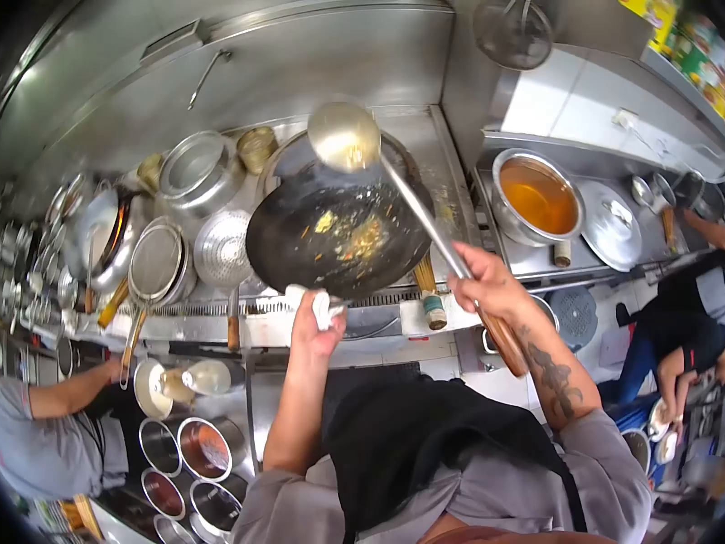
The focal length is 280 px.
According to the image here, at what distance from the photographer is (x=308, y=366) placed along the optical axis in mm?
410

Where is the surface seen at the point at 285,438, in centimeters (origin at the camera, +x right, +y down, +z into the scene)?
(-12.0, 25.6, 36.6)

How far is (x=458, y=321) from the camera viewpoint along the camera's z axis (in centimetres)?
67.6

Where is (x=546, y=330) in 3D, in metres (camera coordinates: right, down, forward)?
(0.240, 0.078, 0.304)

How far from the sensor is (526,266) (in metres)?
0.67

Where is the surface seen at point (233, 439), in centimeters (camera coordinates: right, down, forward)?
(-35.9, 46.4, 61.4)

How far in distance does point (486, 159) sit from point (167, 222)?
1.04m

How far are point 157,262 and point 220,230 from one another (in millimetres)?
254

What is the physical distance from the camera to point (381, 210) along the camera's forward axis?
73.0cm

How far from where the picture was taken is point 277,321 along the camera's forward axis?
756 millimetres

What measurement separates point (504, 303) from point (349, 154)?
0.36 meters

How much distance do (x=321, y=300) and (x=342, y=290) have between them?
162mm

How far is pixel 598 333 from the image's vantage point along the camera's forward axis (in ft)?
4.36

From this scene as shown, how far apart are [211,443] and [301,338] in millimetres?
513

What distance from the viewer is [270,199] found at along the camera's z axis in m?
0.69

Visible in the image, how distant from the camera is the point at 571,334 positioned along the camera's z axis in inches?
37.99

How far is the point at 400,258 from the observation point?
641 mm

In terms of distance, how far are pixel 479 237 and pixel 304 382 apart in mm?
647
